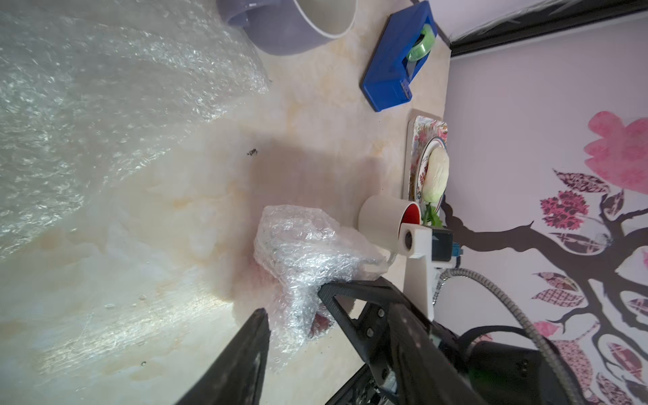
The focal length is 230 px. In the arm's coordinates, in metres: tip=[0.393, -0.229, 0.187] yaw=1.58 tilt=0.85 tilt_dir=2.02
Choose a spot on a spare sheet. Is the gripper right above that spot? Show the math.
Spare sheet: pixel (105, 105)
Where the gripper would land: (195, 235)
Offset right in the image ≈ -0.052 m
Offset up in the image ≈ 0.101 m
Image right, in the arm's axes = (cos(yaw), sin(yaw)) = (cos(1.58), sin(1.58)) = (-0.009, 1.000)
Image up, in the arm's axes = (-sin(yaw), cos(yaw)) = (-1.000, -0.009)
Move = offset right · image right + offset up · image up = -0.052 · (-0.009, 1.000) + 0.101 · (-1.000, -0.009) = (-0.101, -0.053) m
Goal = tip + move = (0.393, -0.229) + (-0.101, -0.053) = (0.292, -0.282) m
Length of the move = √((-0.101)² + (-0.053)²) = 0.114 m
Lined up (within 0.02 m)? 0.114 ≥ 0.02, so no
